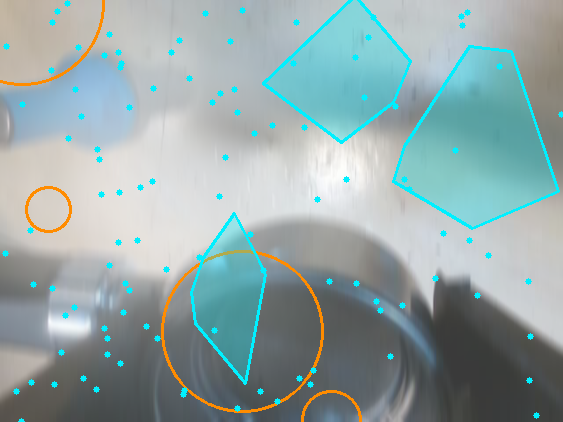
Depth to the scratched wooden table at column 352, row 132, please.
0.249m
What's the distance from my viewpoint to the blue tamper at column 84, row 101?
0.259m
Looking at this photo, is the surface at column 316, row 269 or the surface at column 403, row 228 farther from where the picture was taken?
The surface at column 403, row 228
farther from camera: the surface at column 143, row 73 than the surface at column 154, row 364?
Yep
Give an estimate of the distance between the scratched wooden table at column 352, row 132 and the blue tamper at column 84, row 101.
0.129m
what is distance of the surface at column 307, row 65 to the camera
0.247m
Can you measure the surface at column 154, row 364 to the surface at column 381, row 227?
0.169m
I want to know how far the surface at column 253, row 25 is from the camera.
0.251m
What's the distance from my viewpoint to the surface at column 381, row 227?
0.258m
